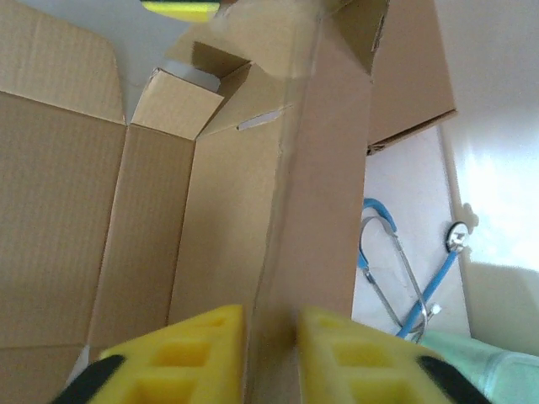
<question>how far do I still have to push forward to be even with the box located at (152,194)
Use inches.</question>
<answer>5.2</answer>
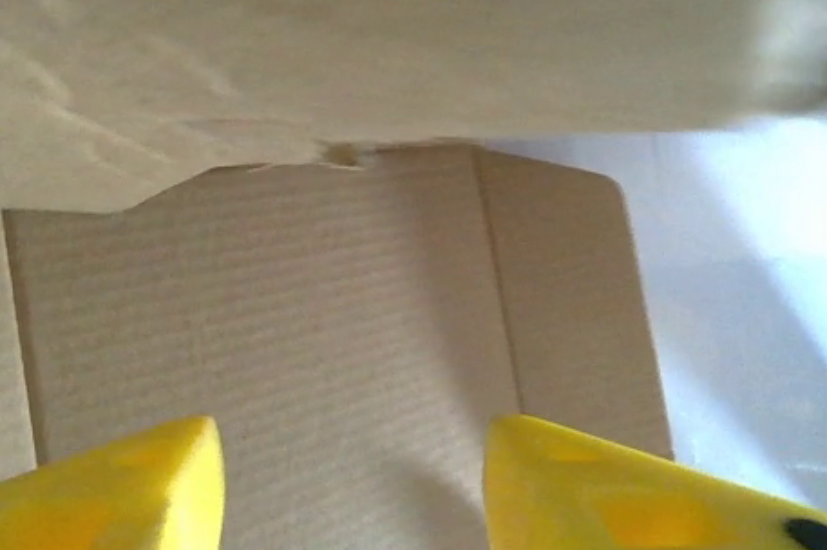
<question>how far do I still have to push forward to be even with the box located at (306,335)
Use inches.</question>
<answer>3.2</answer>
